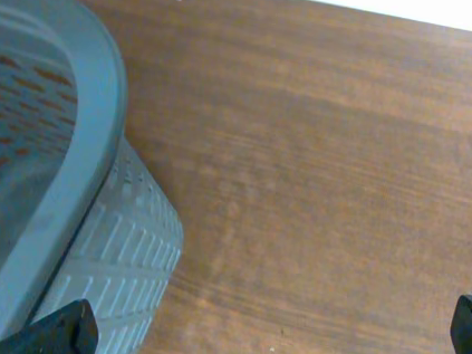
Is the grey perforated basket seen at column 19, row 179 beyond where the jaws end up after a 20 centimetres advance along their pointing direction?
Yep.

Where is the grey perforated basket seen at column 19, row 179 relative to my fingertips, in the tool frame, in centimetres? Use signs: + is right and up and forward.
[-29.5, -9.7, 30.2]

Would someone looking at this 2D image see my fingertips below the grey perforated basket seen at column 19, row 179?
Yep.

